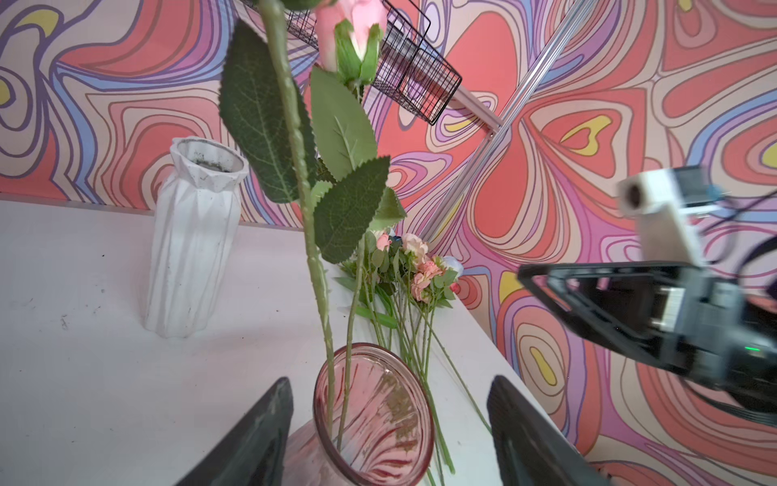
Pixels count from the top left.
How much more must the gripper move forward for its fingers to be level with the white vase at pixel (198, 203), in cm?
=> Around 20.2 cm to go.
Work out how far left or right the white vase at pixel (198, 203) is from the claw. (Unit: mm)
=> 193 mm left, more or less.
